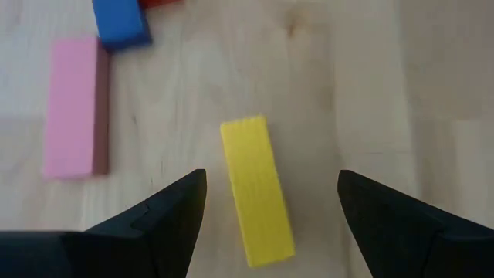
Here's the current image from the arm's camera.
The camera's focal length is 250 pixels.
- How big is the gap between the gripper tips and the pink bar at pixel (72, 108)?
A: 8 inches B: 4 inches
- B: 4 inches
- I'm trying to aim at the blue brick at pixel (120, 22) — tell me the sideways and up/down shift.
A: left: 3 inches; down: 3 inches B: right: 3 inches; up: 3 inches C: right: 3 inches; down: 3 inches D: left: 3 inches; up: 3 inches
- D: left: 3 inches; up: 3 inches
- Would a 1 inch advance of the TCP along its approach vector fall short of the blue brick at pixel (120, 22)?
A: Yes B: No
- A: Yes
- I want to know how far the long yellow bar at pixel (256, 189) is from the camera.
A: 5 inches B: 11 inches
- A: 5 inches
